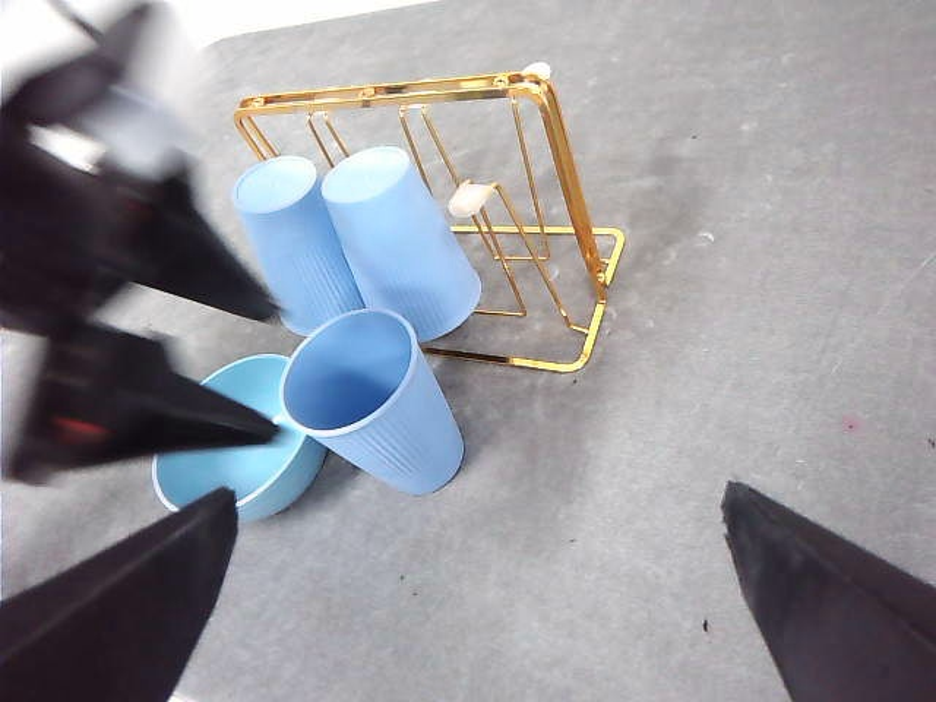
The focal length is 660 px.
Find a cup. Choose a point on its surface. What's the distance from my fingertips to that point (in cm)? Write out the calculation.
Where the fingertips would meet: pixel (485, 507), depth ≈ 12.3 cm
Cup: pixel (361, 391), depth ≈ 40.4 cm
Ahead = object depth - fingertip depth = 40.4 - 12.3 = 28.1 cm
Right of the fingertips ≈ -7.3 cm
Down from the fingertips ≈ -0.4 cm
Total distance = sqrt(ahead^2 + right^2 + down^2) = sqrt(28.1^2 + (-7.3)^2 + (-0.4)^2) = 29.0 cm
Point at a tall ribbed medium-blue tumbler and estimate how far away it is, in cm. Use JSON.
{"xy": [278, 196], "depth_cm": 41.1}
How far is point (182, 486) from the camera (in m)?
0.436
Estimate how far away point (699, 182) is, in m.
0.496
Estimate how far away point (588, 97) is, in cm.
60.6
